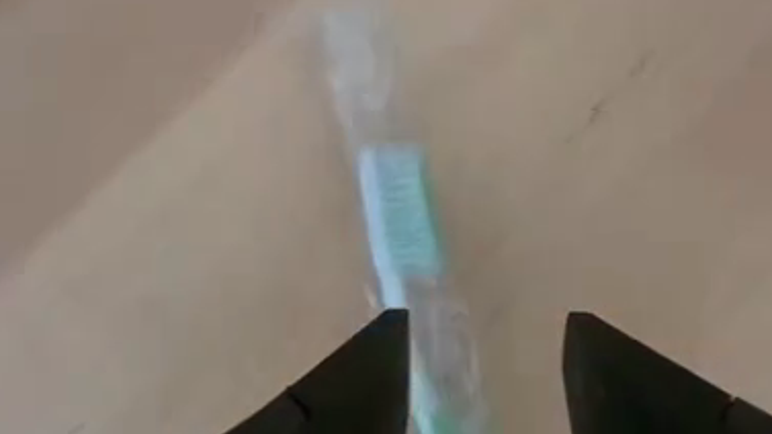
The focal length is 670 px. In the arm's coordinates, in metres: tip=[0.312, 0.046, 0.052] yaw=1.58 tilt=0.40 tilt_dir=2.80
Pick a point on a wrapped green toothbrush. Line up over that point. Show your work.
Wrapped green toothbrush: pixel (402, 218)
Going straight down, the gripper lands at: (430, 305)
Gap right in the image ~ -0.007 m
Gap up in the image ~ 0.022 m
Image right, in the arm's axes = (cos(yaw), sin(yaw)) = (cos(1.58), sin(1.58)) = (-0.009, 1.000)
Image up, in the arm's axes = (-sin(yaw), cos(yaw)) = (-1.000, -0.009)
Move = gap right * image right + gap up * image up = -0.007 * (-0.009, 1.000) + 0.022 * (-1.000, -0.009) = (-0.022, -0.007) m
New position = tip + move = (0.312, 0.046) + (-0.022, -0.007) = (0.290, 0.039) m
Length of the move = sqrt((-0.022)**2 + (-0.007)**2) = 0.023 m
Lined up to begin with (within 0.02 m)? 0.023 >= 0.02, so no
